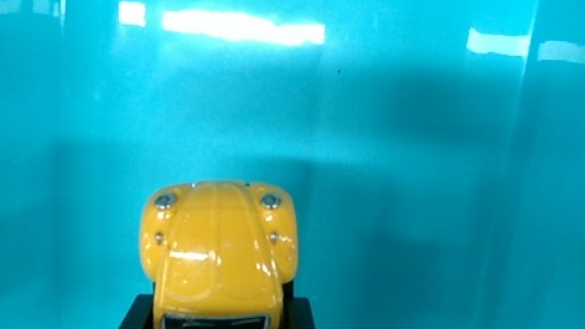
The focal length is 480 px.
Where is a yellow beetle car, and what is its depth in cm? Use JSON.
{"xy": [218, 240], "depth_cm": 13.3}
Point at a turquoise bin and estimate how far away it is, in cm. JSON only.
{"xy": [400, 41], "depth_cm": 22.1}
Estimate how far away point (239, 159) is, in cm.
24.0
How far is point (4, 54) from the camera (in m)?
0.195
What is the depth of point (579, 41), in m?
0.188
